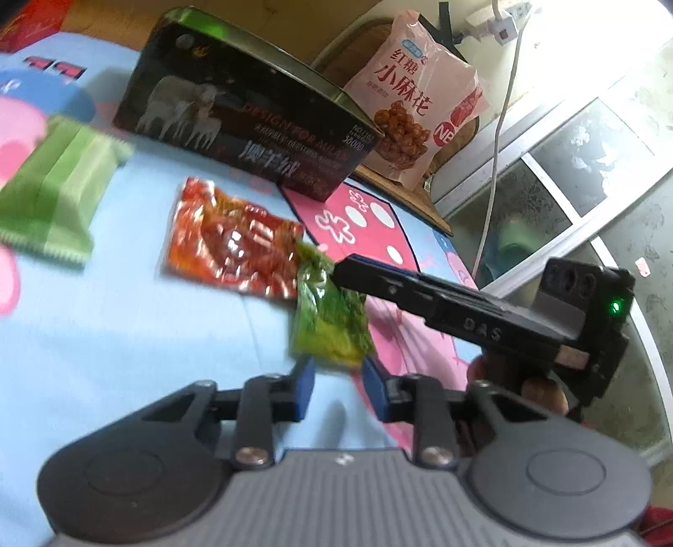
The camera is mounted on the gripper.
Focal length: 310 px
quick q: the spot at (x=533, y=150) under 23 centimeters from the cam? no
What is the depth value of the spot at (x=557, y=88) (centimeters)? 47.4
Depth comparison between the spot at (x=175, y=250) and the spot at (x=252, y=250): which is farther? spot at (x=252, y=250)
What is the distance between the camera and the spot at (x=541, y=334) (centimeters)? 14.2
